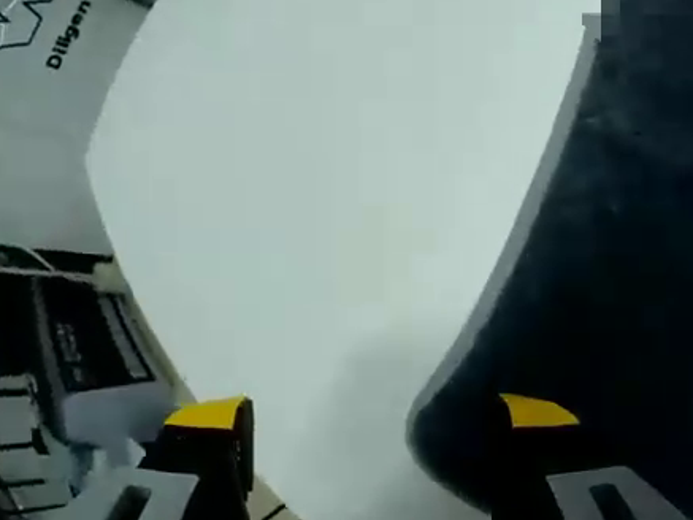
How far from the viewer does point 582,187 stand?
107mm

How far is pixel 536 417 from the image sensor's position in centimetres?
7.6

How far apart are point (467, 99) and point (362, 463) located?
196 millimetres

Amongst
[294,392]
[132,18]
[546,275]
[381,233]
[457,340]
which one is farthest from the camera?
[132,18]

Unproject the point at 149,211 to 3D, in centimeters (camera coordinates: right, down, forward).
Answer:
(-20.2, -4.8, 30.0)

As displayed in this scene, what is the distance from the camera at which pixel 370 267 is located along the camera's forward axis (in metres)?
0.164

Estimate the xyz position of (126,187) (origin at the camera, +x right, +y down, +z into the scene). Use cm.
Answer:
(-28.0, -8.8, 35.3)

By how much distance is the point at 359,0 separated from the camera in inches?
7.03

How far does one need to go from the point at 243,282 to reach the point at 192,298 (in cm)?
6.5

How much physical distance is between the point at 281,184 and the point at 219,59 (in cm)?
17.3

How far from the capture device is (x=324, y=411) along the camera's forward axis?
0.175 m

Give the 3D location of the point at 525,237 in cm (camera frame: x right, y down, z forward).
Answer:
(7.2, -0.9, 12.3)

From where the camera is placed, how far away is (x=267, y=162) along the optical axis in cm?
20.8

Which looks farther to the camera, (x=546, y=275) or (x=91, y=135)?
(x=91, y=135)

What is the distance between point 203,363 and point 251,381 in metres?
0.056

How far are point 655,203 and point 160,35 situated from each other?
0.600 m

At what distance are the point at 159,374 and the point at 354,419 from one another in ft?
6.189

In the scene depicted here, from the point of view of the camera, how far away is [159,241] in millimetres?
283

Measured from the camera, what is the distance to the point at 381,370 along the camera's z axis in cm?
15.8

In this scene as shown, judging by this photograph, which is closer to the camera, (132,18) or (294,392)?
(294,392)

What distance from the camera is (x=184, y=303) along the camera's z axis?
0.252 metres

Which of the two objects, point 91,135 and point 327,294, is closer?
point 327,294

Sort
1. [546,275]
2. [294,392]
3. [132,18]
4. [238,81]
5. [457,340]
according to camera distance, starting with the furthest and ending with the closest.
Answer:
[132,18], [238,81], [294,392], [457,340], [546,275]
